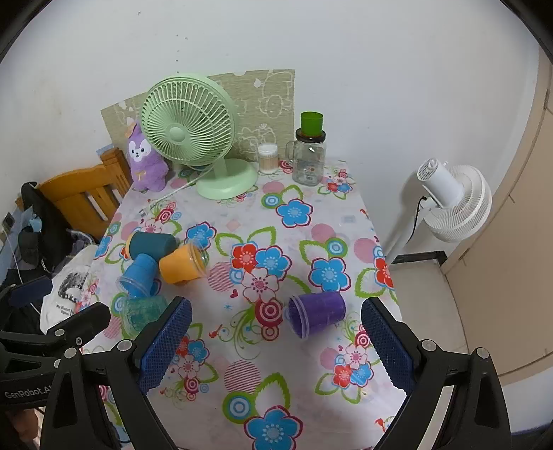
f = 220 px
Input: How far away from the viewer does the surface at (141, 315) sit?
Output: The distance between the lens and the surface at (141, 315) is 283 mm.
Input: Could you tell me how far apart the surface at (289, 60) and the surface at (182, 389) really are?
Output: From the surface at (289, 60) to the surface at (182, 389) it is 730 mm.
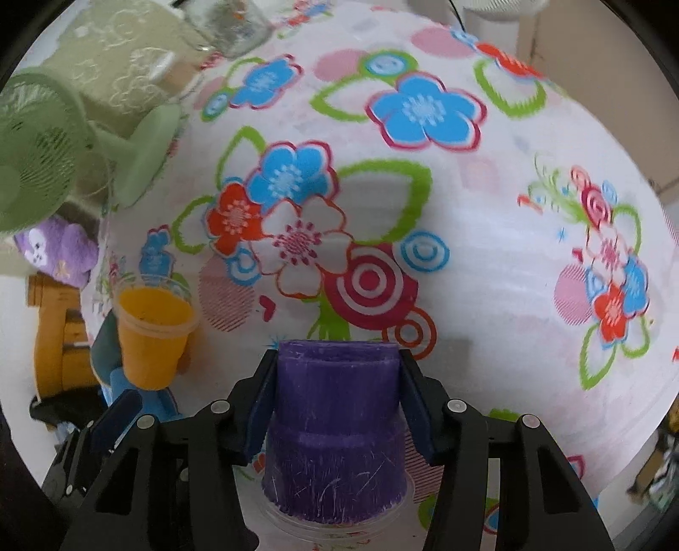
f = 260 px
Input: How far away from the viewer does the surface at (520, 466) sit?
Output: The distance between the lens and the surface at (520, 466) is 47 mm.
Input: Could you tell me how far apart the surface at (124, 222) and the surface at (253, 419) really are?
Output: From the surface at (124, 222) to the surface at (253, 419) it is 381 mm.
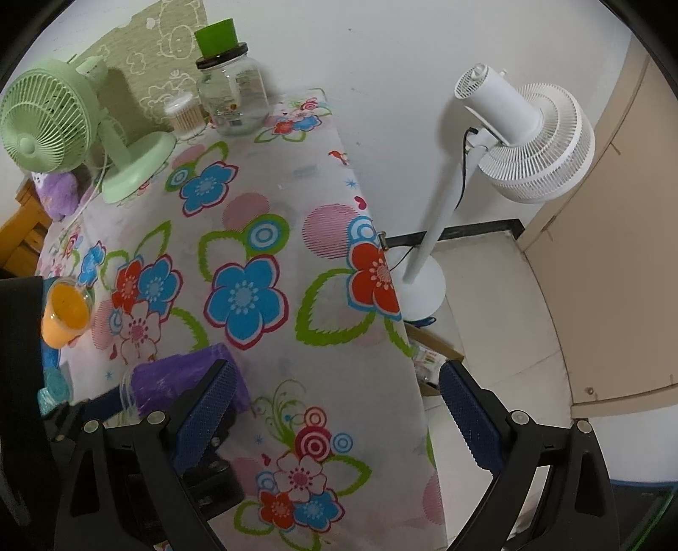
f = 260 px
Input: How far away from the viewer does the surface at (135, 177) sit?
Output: The distance between the lens and the surface at (135, 177) is 302 mm.
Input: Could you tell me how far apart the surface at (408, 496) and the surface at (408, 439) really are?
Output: From the surface at (408, 496) to the surface at (408, 439) it is 50 mm.
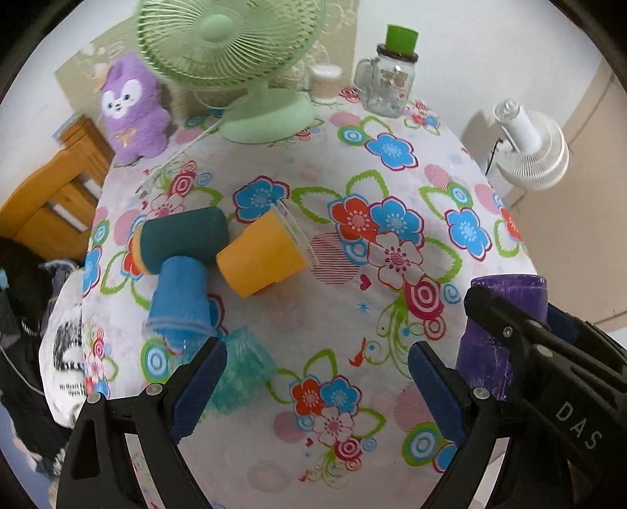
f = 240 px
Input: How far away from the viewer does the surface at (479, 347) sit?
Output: The distance between the lens and the surface at (479, 347) is 101 mm.
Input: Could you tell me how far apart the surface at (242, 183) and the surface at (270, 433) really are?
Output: From the surface at (242, 183) to the surface at (270, 433) it is 311 mm.
